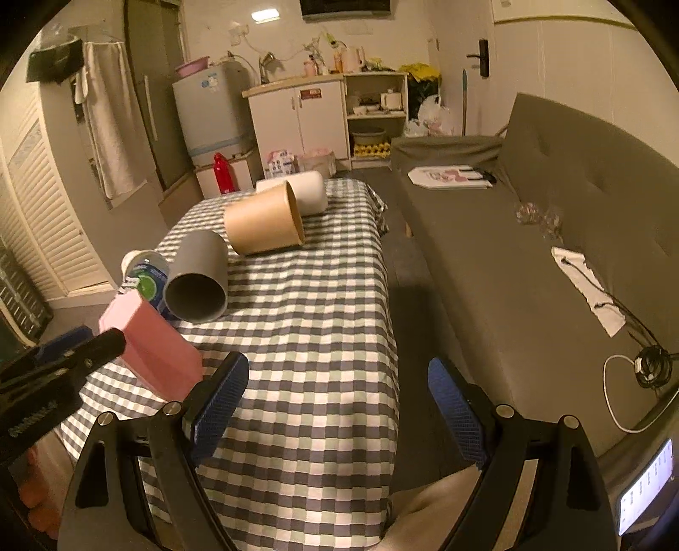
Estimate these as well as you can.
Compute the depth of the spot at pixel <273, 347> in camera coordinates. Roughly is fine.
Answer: 23 cm
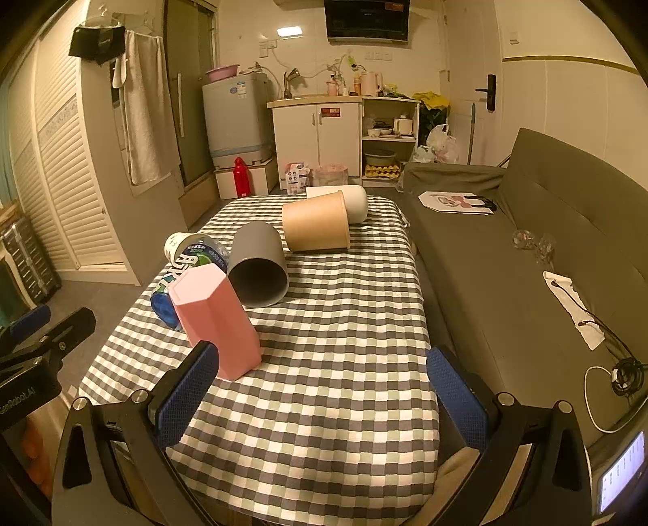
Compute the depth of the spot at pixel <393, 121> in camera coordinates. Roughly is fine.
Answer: 185 cm
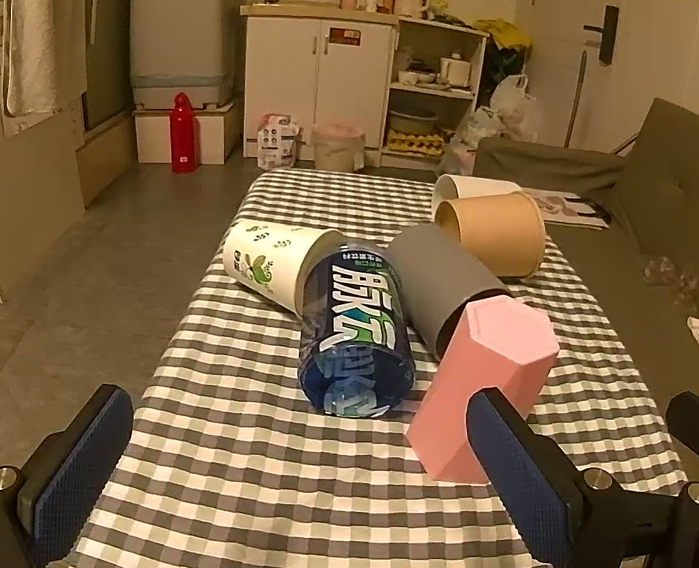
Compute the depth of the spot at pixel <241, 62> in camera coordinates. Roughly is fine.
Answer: 188 cm
